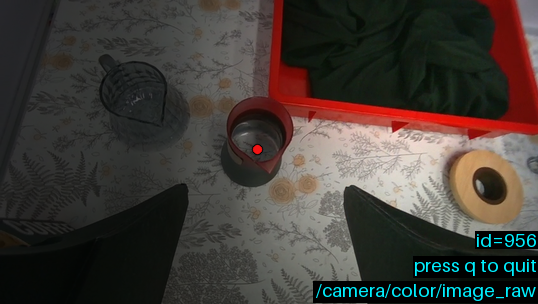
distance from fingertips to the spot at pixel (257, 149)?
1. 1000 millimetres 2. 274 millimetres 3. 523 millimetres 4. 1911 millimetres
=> 2.
